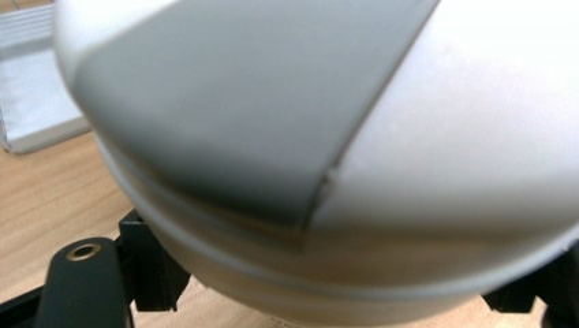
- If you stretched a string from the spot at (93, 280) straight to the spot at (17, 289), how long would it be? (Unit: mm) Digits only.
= 135
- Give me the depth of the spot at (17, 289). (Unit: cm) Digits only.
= 14.1
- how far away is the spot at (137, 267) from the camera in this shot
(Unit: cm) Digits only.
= 6.7
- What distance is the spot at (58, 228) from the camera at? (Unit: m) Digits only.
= 0.159
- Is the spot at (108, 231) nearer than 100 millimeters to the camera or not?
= No.
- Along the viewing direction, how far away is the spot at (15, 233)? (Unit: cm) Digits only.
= 15.6
